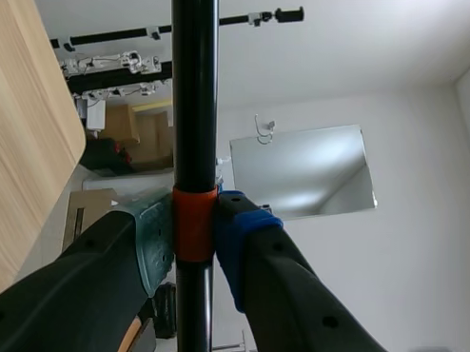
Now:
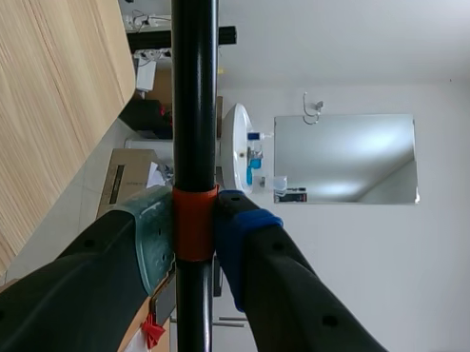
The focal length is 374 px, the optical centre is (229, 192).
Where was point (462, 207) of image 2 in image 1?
[417, 206]
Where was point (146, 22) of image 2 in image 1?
[90, 64]
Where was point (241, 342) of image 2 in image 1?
out of view
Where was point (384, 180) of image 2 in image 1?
[342, 189]
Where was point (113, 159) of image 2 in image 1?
[72, 203]
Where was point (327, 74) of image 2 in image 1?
[275, 95]
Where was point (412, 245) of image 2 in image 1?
[376, 249]
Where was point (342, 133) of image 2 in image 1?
[297, 149]
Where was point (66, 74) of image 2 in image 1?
[11, 148]
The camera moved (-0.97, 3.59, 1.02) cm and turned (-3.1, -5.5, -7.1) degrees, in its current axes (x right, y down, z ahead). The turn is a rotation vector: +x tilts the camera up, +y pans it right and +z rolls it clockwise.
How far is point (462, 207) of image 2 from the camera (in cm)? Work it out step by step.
Same point in image 1: (417, 206)
Lens distortion: small
Without the rotation = (417, 206) rotated by (3.1, 5.5, 7.1) degrees = (462, 213)
Disparity in y = 213 − 207 = 6 px, too small to triangulate
Estimated depth ≈ 225.3 cm
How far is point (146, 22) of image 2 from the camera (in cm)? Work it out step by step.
Same point in image 1: (90, 64)
Lens distortion: small
Without the rotation = (90, 64) rotated by (3.1, 5.5, 7.1) degrees = (145, 31)
Disparity in y = 31 − 22 = 9 px, too small to triangulate
Estimated depth ≈ 164.3 cm
